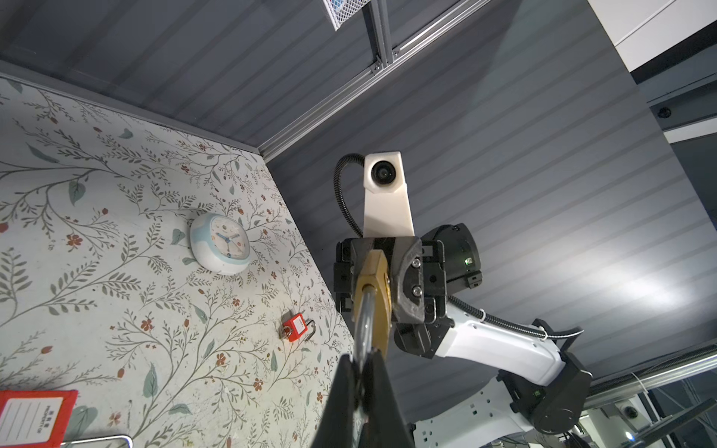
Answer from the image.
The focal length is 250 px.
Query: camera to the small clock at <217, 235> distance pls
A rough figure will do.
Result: Around 0.42 m
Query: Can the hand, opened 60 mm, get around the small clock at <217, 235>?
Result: No
